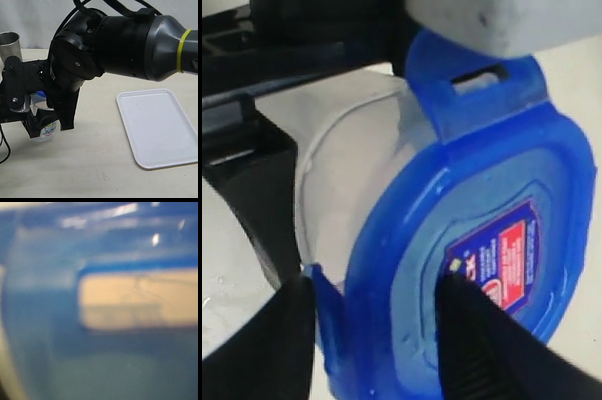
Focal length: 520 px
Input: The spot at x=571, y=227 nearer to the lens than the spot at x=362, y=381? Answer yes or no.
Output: No.
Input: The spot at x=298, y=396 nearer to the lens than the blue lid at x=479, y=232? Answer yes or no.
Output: Yes.
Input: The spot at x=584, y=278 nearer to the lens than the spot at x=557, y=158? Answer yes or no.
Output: No.
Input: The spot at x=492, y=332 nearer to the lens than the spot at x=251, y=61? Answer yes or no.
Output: Yes.
